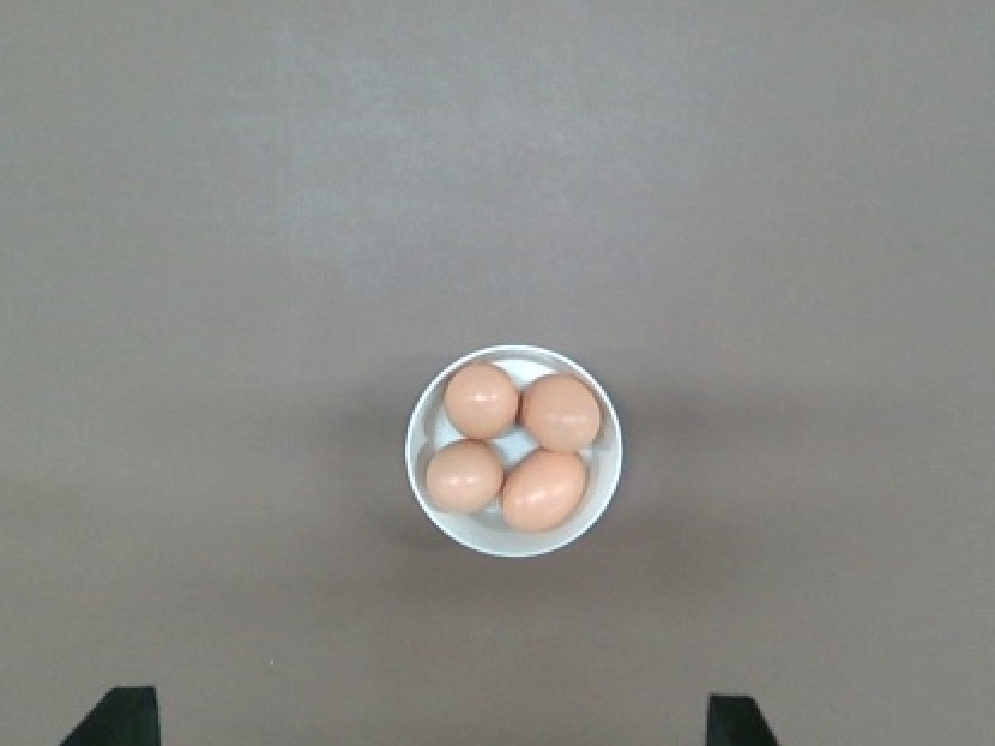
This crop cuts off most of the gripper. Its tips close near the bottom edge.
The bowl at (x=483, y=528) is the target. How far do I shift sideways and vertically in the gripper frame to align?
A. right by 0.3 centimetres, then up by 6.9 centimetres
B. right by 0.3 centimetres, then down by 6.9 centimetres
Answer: B
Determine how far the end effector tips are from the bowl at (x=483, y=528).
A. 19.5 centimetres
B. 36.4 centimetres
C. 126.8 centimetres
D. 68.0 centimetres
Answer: B
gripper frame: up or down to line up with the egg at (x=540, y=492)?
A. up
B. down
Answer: B
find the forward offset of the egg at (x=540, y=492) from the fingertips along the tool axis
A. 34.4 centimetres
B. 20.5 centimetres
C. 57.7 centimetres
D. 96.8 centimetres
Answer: A
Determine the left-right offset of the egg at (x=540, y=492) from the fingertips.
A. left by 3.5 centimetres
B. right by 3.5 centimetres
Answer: B
